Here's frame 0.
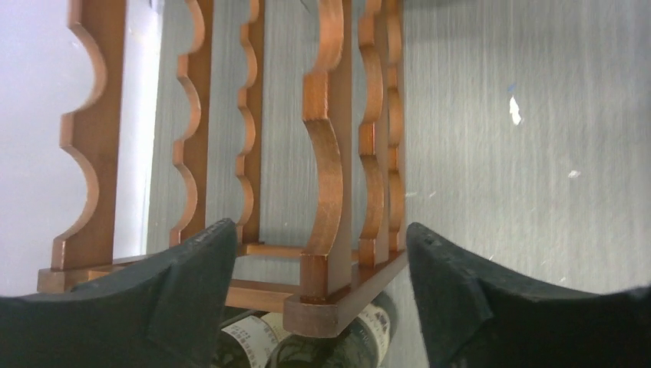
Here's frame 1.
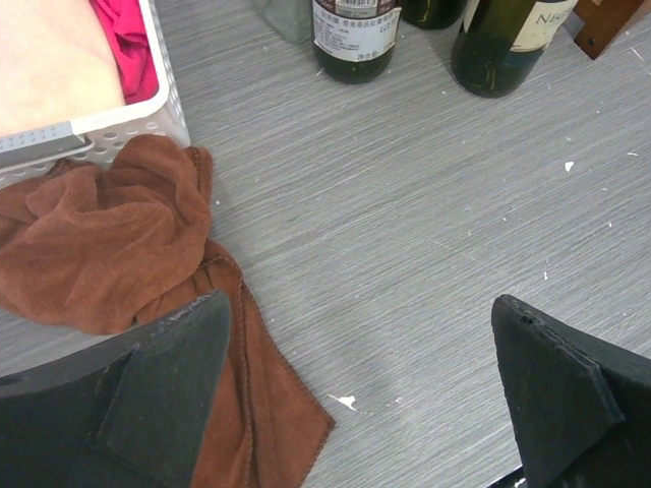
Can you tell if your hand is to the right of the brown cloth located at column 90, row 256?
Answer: yes
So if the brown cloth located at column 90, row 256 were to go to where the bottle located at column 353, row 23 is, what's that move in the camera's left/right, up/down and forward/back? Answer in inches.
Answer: right 6.8 inches, then up 6.7 inches, then forward 1.4 inches
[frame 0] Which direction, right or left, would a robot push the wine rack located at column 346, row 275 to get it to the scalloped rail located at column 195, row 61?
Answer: left
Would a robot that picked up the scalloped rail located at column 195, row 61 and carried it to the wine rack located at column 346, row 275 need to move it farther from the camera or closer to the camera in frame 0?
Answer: closer
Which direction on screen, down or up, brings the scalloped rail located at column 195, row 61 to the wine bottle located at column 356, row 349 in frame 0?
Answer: down
